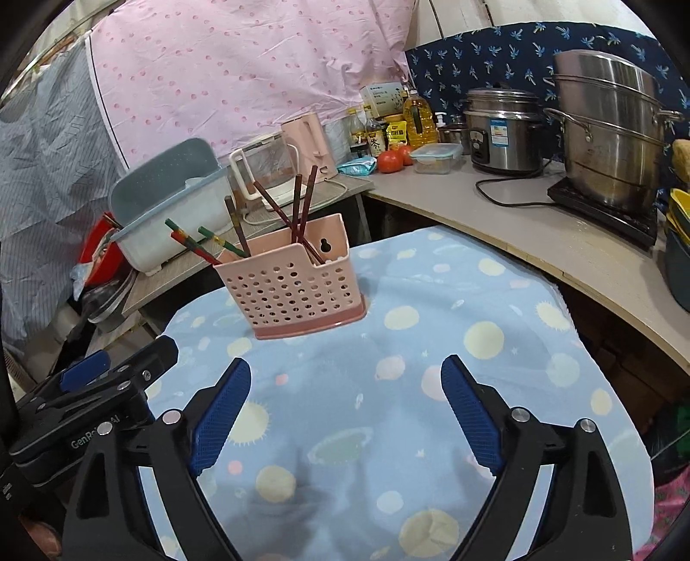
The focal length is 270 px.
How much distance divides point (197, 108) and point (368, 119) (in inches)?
27.28

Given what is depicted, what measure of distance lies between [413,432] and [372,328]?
0.165 metres

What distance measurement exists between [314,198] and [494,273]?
0.528 metres

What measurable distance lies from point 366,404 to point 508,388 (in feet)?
0.532

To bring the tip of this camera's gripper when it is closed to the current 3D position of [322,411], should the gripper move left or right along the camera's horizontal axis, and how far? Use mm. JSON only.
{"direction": "left", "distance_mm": 30}

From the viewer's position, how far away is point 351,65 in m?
0.851

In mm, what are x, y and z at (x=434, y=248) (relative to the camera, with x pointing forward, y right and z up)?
(496, 169, 81)

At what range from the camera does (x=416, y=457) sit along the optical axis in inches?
8.63

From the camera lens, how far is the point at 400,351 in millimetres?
329

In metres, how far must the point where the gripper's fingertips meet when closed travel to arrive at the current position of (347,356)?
0.222

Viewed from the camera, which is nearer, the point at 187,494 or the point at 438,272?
the point at 187,494

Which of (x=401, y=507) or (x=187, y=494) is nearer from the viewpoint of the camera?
(x=187, y=494)

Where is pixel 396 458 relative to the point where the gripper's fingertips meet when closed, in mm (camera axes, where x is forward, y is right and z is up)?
(94, 48, -130)

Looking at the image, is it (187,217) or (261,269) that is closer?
(261,269)

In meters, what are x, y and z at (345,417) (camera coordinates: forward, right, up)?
(0.276, -0.002, -0.141)

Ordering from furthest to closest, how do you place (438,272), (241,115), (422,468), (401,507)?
(241,115) → (438,272) → (422,468) → (401,507)

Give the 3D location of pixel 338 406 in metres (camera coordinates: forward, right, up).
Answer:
(0.289, -0.010, -0.134)

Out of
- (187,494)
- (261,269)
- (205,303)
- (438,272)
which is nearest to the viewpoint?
(187,494)

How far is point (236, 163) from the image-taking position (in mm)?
689

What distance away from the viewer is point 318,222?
0.363m

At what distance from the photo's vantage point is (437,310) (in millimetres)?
361

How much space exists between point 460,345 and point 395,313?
0.109 meters

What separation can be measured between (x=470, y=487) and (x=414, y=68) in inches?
56.59

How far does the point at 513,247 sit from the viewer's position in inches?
15.14

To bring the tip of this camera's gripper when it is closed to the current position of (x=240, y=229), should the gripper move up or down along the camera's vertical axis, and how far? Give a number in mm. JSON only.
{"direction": "up", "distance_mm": 106}

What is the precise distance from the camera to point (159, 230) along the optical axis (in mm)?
593

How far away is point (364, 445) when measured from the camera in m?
0.243
